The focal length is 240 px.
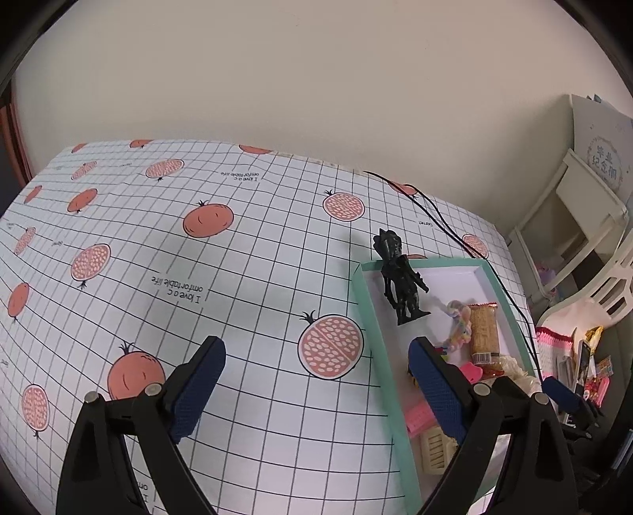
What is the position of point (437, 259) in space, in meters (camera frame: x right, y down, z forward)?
(0.158, -0.017, 0.287)

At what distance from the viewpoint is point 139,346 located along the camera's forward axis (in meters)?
0.18

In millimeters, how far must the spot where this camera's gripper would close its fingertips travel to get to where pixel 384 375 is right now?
112

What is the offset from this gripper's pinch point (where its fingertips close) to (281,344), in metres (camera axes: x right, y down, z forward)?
(-0.031, 0.033, 0.089)

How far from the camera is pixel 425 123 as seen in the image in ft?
1.18

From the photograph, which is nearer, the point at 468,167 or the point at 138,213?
the point at 138,213

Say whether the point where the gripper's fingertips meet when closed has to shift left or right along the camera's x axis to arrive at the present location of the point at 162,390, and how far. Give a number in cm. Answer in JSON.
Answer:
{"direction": "left", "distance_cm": 5.3}

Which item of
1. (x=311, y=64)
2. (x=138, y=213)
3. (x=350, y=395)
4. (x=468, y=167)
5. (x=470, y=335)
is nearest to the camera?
(x=350, y=395)

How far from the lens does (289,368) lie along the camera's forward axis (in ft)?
0.68

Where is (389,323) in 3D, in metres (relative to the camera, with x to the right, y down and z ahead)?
(0.079, 0.055, 0.250)

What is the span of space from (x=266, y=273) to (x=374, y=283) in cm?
12.2

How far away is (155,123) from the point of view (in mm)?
394

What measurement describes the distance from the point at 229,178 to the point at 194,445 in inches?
14.14

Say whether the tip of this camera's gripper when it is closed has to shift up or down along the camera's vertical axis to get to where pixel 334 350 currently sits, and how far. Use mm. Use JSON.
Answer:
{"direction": "down", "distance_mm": 40}

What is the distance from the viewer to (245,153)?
1.270ft

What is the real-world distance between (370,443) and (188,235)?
0.30 m

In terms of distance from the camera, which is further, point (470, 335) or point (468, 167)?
point (468, 167)

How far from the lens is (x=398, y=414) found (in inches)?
6.91

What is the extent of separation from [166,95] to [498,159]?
731mm

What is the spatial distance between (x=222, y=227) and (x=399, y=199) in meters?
0.30

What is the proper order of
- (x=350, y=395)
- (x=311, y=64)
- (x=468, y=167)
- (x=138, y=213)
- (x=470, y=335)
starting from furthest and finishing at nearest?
1. (x=468, y=167)
2. (x=311, y=64)
3. (x=138, y=213)
4. (x=470, y=335)
5. (x=350, y=395)

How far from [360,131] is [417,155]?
0.12 meters

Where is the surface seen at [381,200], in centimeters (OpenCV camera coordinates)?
(11.0, -12.0, 38.6)

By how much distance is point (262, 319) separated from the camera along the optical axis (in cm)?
23.0

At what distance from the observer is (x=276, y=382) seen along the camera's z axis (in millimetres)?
198

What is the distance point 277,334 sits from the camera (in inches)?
8.84

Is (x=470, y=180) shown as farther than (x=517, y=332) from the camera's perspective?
Yes
